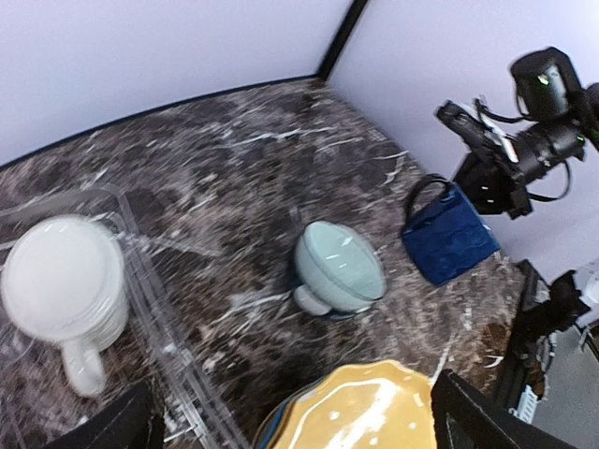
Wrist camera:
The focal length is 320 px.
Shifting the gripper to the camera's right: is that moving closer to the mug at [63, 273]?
no
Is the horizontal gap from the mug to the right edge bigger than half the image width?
yes
